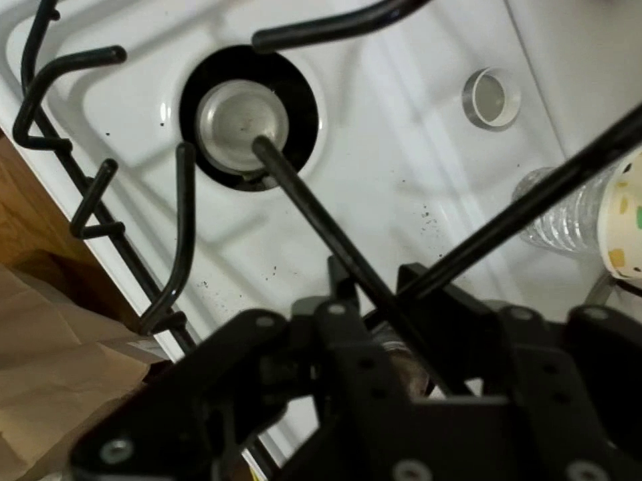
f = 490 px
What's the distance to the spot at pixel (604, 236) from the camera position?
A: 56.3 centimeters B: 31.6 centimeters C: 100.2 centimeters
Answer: B
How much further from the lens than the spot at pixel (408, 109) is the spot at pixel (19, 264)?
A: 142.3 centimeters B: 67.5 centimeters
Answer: B
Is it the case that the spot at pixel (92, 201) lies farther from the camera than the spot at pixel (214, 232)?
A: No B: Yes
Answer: A
